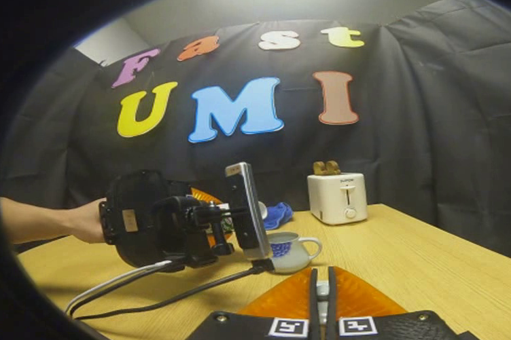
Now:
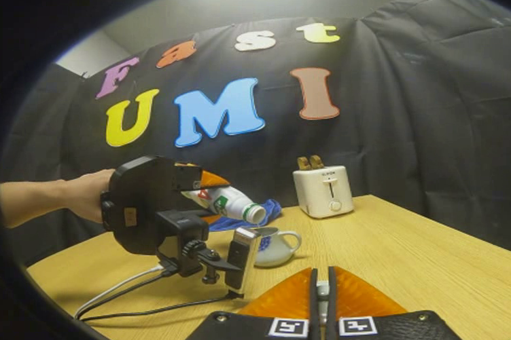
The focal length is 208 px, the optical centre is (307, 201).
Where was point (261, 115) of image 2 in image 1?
[280, 116]
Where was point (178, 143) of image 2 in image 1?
[192, 138]
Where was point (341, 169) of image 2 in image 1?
[359, 176]
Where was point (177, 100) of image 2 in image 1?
[194, 94]
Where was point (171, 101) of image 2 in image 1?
[189, 95]
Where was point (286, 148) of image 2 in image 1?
[301, 152]
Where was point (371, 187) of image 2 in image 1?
[383, 196]
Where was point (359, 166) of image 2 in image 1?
[374, 174]
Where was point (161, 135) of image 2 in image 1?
[175, 129]
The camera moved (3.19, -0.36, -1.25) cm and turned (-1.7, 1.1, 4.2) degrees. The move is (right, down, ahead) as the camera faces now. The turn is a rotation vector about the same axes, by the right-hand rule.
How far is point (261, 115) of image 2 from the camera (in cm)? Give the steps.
Match in image 1: (280, 116)
Lens distortion: too large to triangulate
Depth by eye ≈ 70.8 cm
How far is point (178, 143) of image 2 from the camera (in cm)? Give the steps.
Match in image 1: (192, 138)
Lens distortion: too large to triangulate
Depth by eye ≈ 70.7 cm
